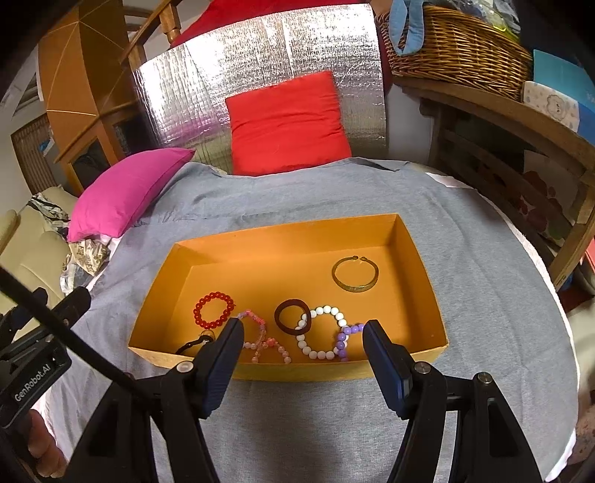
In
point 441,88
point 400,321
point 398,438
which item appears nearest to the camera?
point 398,438

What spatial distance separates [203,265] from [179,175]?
1.149ft

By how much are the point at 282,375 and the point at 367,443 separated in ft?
0.377

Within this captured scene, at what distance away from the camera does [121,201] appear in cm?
41.0

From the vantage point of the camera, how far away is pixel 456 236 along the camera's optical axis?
320 millimetres

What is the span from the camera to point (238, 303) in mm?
316

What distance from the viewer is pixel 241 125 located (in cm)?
70.3

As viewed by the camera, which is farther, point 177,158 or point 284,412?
point 177,158

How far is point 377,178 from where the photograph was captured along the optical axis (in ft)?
1.669

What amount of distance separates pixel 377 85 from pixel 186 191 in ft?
2.535

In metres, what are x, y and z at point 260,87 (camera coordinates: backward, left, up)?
(-0.676, 0.158, 0.668)

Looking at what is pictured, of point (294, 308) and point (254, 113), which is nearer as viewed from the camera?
point (294, 308)

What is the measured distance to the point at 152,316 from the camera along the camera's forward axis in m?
0.281

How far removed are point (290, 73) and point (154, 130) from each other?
0.636 m

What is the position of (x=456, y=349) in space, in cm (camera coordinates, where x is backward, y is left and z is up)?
(-21.1, -18.3, -10.3)

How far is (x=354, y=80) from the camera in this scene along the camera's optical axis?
2.095 ft

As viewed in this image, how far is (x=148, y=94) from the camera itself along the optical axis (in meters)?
0.613

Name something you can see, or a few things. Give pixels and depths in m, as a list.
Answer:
- orange box (420, 268): 0.234 m
